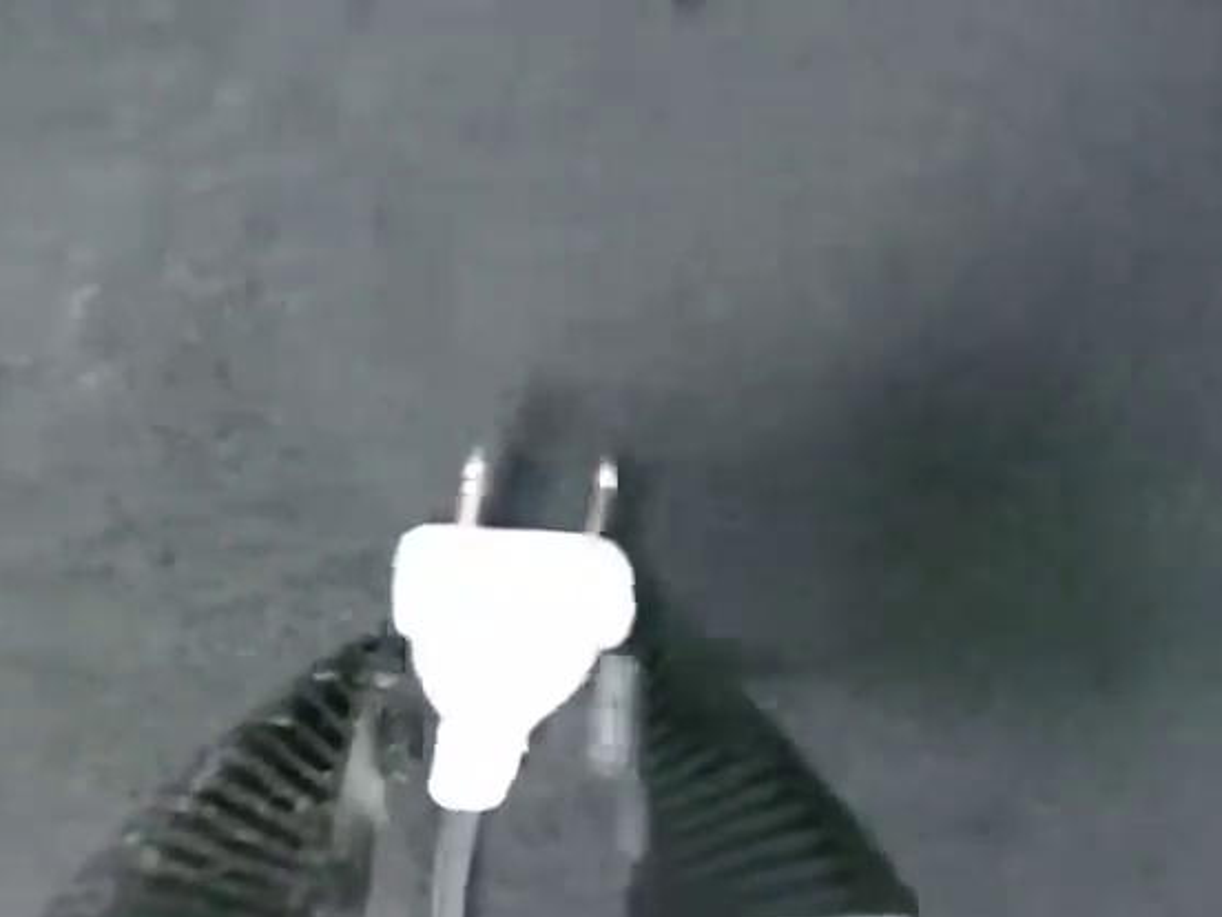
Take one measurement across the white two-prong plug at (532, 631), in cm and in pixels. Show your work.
Physical size ≈ 2.5 cm
Opposite edges: (399, 631), (629, 631)
Size in the image = 629 - 399 = 230 px
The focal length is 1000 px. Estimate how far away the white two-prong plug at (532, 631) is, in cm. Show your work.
Distance from the camera = focal length * physical size / size in the image = 1000 * 2.5 / 230 = 10.9 cm
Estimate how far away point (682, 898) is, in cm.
8.6
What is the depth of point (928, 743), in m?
0.118
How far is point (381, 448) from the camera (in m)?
0.103
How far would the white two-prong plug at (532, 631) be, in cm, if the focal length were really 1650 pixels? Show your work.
Distance from the camera = focal length * physical size / size in the image = 1650 * 2.5 / 230 = 17.9 cm
